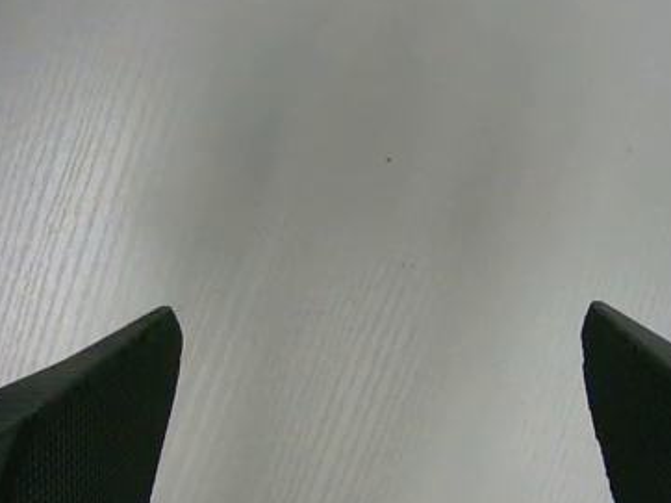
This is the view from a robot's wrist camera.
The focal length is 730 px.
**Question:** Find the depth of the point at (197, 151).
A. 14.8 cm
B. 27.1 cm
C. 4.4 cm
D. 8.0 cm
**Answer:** B

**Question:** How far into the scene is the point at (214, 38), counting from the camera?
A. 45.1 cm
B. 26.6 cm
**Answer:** B

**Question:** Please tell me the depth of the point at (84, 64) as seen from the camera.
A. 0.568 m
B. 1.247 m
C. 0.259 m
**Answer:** C

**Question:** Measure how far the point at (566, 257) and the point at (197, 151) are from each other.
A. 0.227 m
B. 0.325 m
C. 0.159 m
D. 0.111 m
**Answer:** C

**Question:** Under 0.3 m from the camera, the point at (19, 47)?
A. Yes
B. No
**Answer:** A

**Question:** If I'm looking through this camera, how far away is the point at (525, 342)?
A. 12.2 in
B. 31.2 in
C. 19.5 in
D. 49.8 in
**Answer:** A

